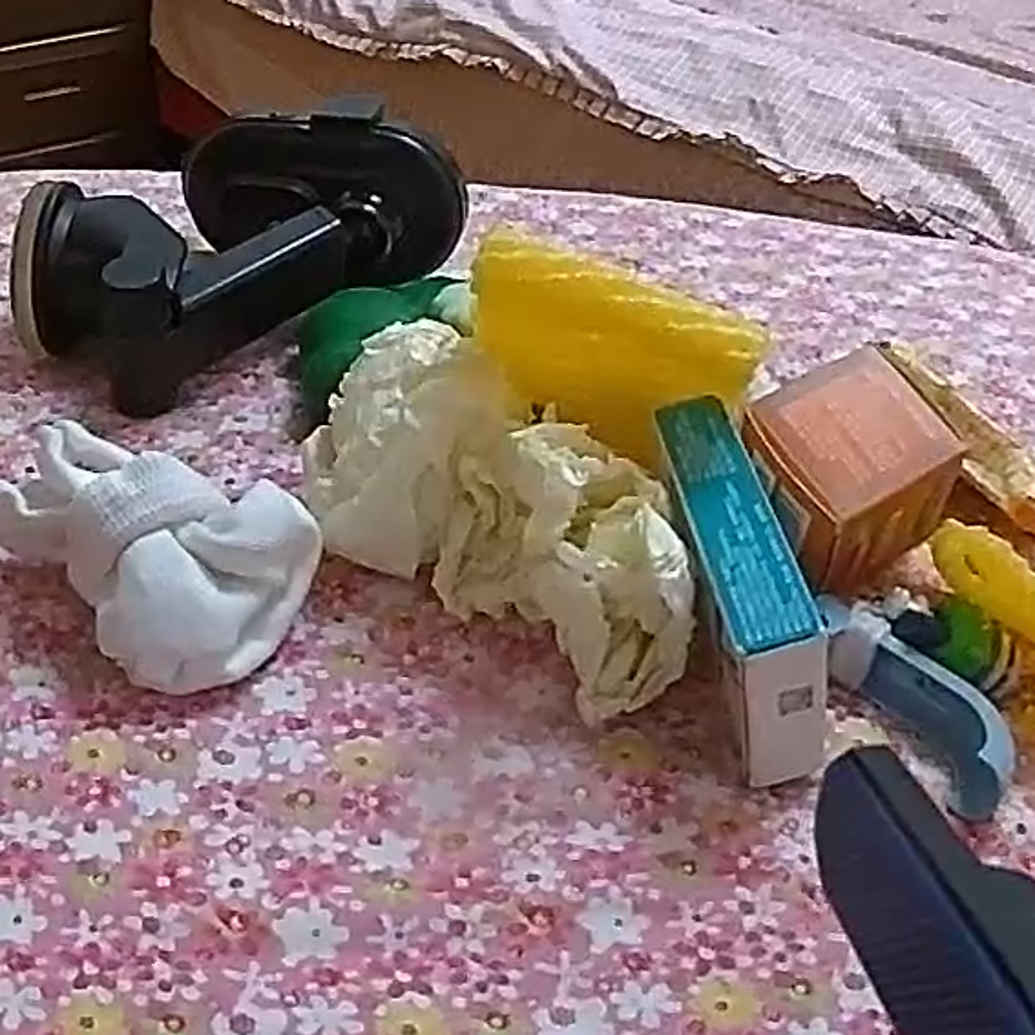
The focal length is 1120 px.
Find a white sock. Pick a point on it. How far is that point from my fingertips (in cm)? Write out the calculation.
Where the fingertips would meet: pixel (407, 735), depth ≈ 13.1 cm
White sock: pixel (168, 552), depth ≈ 25.3 cm
Forward = object depth − fingertip depth = 25.3 − 13.1 = 12.2 cm
Right of the fingertips ≈ -5.5 cm
Down from the fingertips ≈ -1.0 cm
Straight-line distance = √(forward² + right² + down²) = √(12.2² + (-5.5)² + (-1.0)²) = 13.4 cm
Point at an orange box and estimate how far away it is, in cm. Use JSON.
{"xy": [853, 460], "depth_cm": 27.4}
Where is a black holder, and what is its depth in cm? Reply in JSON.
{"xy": [223, 278], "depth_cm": 35.6}
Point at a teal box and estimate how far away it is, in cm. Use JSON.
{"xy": [752, 588], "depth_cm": 23.1}
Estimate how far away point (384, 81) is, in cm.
136.6
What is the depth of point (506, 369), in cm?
29.5
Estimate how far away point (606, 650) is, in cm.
25.2
